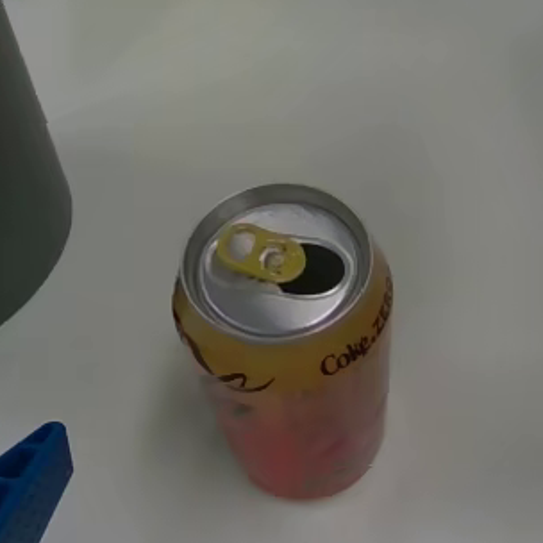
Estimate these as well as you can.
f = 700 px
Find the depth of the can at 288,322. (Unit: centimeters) 18.7 cm
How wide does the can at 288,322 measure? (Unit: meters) 0.059 m
